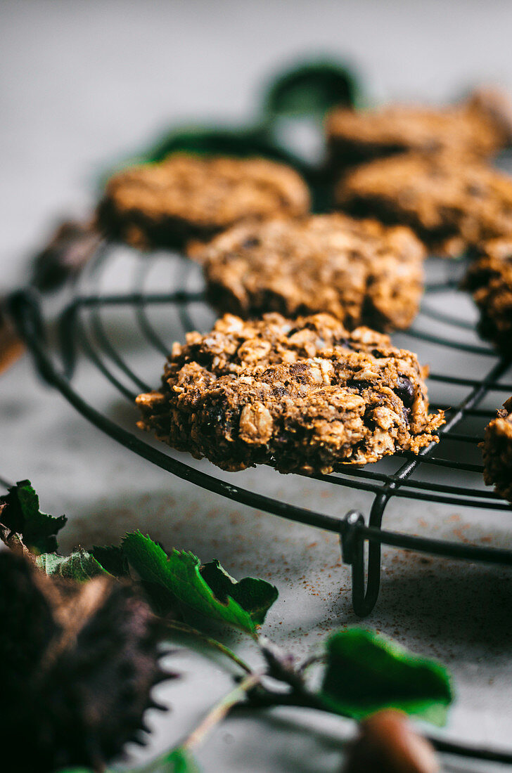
At what distance from the camera does the oat cookie at (290, 396) appear, in centimetres? Use a full sentence.

Looking through the camera, the oat cookie at (290, 396) is about 22.6 centimetres away.

So how far away from us is the serrated green leaf at (197, 586) in this picture, in centimetres? Use a full sentence.

Looking through the camera, the serrated green leaf at (197, 586) is about 21.2 centimetres away.

what length is the oat cookie at (290, 396)
[centimetres] Use a full sentence.

Physically, the oat cookie at (290, 396) is about 6.8 centimetres in length.

